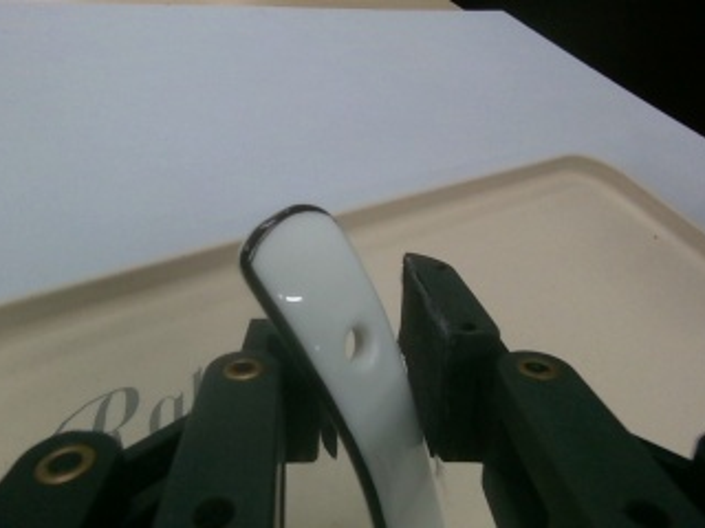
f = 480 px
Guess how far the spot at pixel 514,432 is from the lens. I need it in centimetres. 6.6 centimetres
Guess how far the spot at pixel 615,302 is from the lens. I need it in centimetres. 24.7 centimetres
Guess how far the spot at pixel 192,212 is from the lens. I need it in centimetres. 20.2 centimetres
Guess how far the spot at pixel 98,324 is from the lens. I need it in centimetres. 15.1 centimetres
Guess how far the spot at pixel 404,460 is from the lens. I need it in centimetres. 8.4 centimetres
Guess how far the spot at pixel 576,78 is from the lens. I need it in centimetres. 46.8 centimetres
